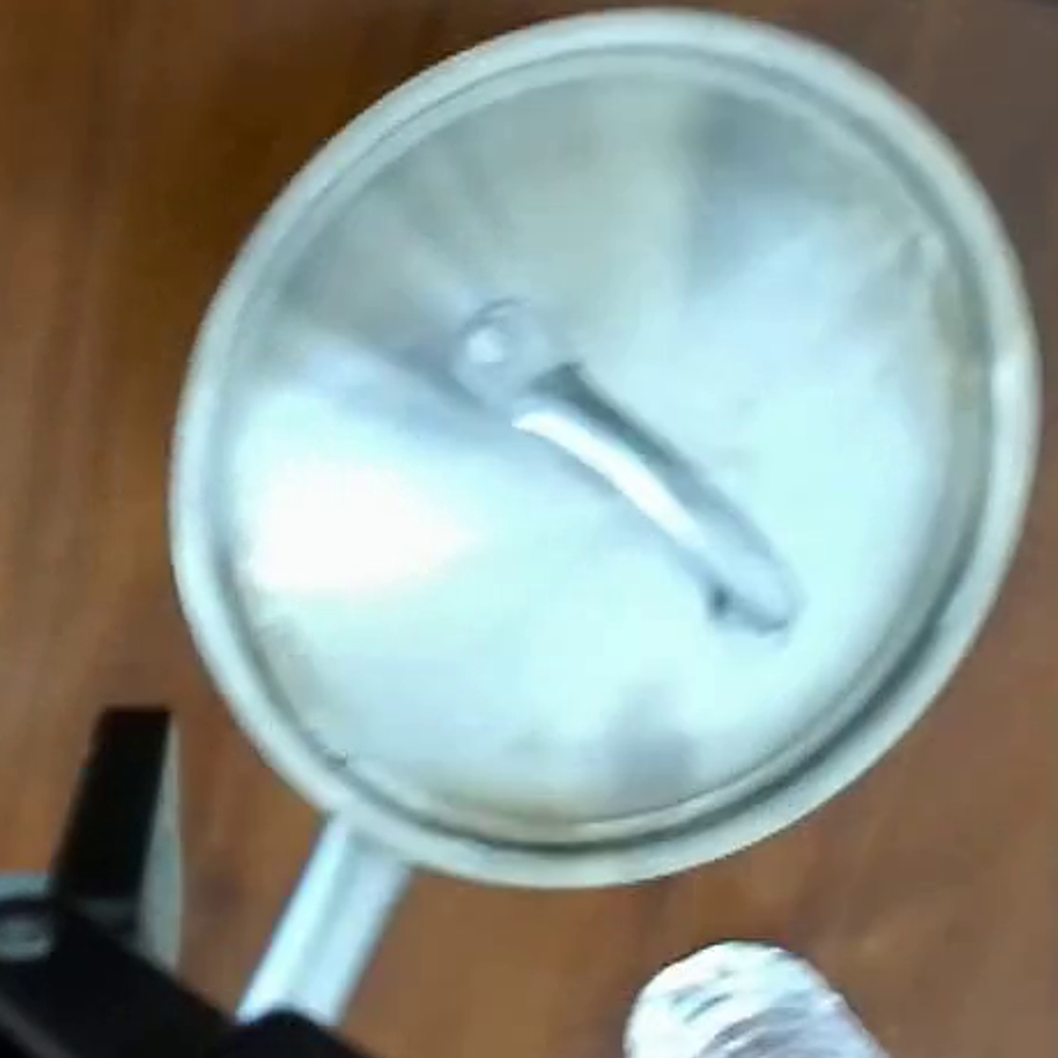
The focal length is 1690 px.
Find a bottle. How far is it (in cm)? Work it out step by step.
Position in the image: (754, 1056)
Edges: (625, 1040), (874, 1040)
Size in pixels = 874 - 625 = 249 px
Actual size ~ 7.4 cm
Depth = focal length * actual size / size in pixels = 1690 * 7.4 / 249 = 50.2 cm
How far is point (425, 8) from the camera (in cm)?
40.5
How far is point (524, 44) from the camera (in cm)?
32.5
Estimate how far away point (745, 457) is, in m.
0.358
